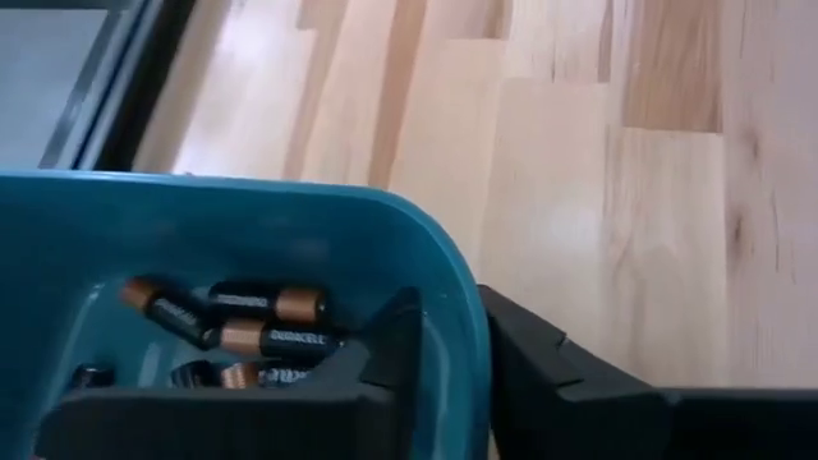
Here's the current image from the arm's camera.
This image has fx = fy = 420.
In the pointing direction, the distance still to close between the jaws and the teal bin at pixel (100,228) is 4cm.
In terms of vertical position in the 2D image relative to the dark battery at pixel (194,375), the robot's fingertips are further up.
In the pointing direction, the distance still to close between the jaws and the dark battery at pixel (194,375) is 4cm.
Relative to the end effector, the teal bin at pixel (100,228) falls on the left.
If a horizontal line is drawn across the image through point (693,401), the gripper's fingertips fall above it.
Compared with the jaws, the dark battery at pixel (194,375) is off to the left.
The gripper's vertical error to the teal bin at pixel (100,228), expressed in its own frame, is 1cm up.
